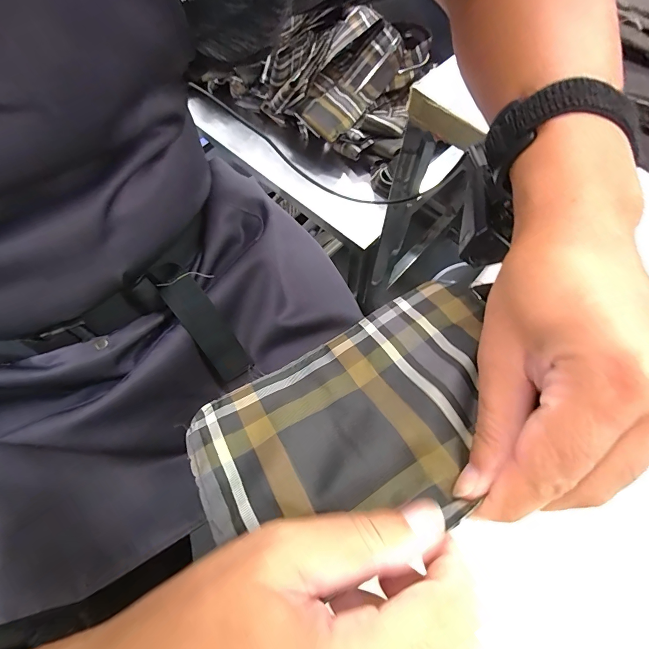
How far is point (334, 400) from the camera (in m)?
0.195
